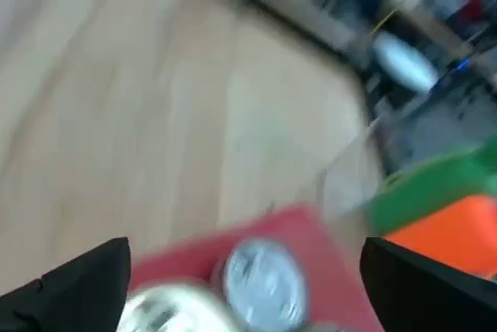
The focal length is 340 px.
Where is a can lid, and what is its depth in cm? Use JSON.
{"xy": [264, 282], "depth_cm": 28.0}
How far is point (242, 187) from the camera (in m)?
0.369
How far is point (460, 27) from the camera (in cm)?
203.6
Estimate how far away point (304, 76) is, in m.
0.577
